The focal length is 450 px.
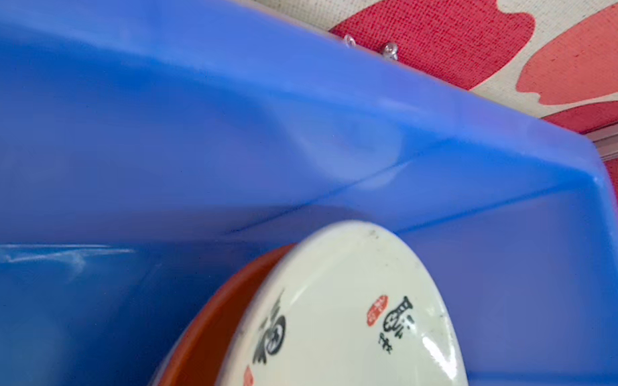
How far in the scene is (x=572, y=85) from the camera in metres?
0.500

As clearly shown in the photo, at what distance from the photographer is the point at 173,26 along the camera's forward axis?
2.22 inches

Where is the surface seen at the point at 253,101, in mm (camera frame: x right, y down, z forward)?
(-9, -13, 71)

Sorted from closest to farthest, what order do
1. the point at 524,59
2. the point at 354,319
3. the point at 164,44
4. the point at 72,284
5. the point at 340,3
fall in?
the point at 164,44, the point at 72,284, the point at 354,319, the point at 340,3, the point at 524,59

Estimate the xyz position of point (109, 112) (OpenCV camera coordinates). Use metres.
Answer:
(-0.029, -0.011, 0.062)

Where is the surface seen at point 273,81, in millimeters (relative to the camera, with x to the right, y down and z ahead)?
(-6, -15, 69)

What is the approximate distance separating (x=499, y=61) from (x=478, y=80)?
2.7 centimetres

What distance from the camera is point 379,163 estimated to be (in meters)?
0.116

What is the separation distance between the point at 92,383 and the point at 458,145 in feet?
0.378

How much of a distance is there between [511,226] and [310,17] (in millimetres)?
170

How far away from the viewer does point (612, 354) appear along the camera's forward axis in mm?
174

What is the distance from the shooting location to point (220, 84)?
0.209 ft

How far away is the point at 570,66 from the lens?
0.457 m

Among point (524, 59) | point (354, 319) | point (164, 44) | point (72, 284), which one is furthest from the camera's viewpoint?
point (524, 59)

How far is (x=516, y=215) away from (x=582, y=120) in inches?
18.34

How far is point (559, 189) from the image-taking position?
18.6cm

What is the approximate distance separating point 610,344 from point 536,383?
0.027 meters

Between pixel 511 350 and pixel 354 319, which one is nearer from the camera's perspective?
pixel 354 319

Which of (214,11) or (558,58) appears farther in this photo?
(558,58)

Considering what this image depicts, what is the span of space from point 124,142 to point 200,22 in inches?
0.92

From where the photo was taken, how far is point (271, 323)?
0.115 metres

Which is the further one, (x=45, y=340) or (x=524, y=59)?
(x=524, y=59)

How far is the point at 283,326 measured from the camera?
0.127 m
